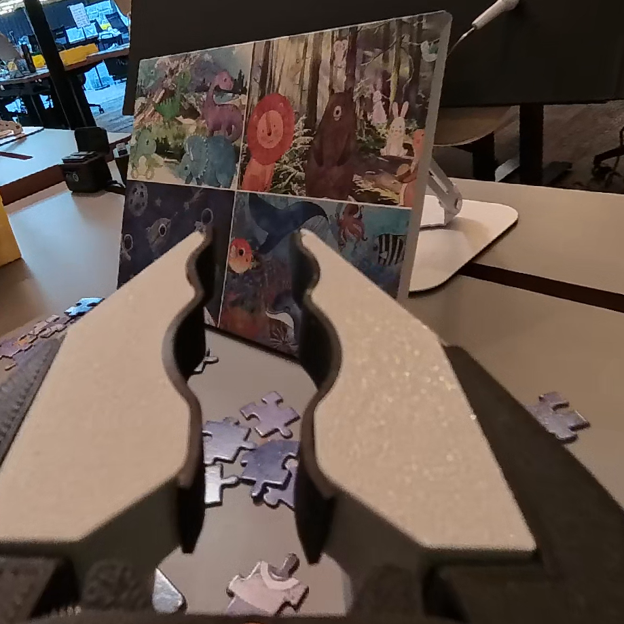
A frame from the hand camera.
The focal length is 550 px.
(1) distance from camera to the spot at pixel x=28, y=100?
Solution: 449.1 cm.
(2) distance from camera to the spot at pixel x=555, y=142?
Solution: 257.7 cm.
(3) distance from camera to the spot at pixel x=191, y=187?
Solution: 44.5 cm.
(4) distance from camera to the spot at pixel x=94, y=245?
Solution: 64.8 cm.
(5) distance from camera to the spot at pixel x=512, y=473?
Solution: 7.6 cm.
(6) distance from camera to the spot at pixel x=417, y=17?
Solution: 31.3 cm.
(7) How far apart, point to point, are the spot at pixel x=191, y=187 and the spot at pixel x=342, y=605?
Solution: 32.7 cm.
